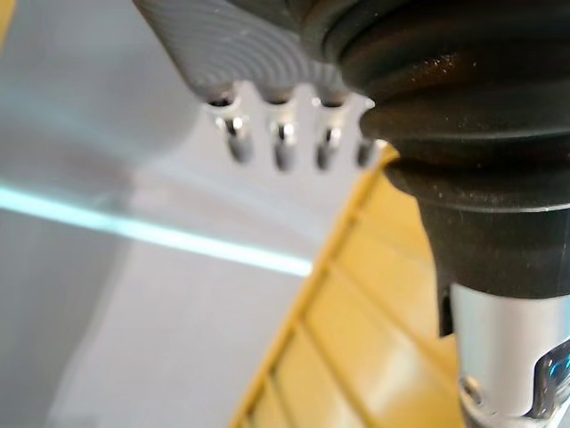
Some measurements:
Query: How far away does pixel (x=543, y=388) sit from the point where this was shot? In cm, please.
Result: 8 cm
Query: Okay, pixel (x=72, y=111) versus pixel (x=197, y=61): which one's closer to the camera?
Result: pixel (x=197, y=61)
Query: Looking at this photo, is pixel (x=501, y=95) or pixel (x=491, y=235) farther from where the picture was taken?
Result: pixel (x=491, y=235)
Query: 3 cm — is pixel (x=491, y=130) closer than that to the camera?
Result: no
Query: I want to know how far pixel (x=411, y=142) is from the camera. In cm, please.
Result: 7 cm
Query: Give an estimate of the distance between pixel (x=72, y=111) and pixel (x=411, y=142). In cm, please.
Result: 79 cm
